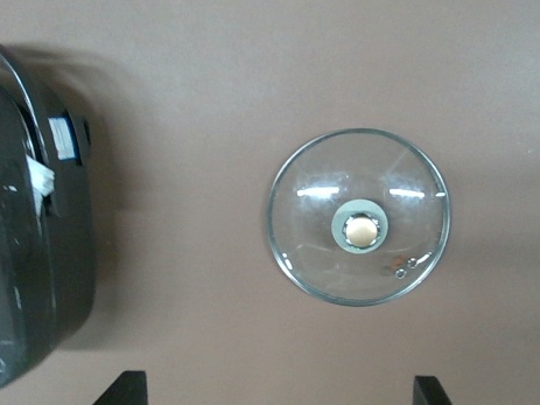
How far away from the viewer does the lid seen at (358, 215) sit, in millimeters?
548 millimetres or so.

Judging by the image, how wide do you think the lid seen at (358, 215) is, in millimeters?
Around 241 millimetres across.

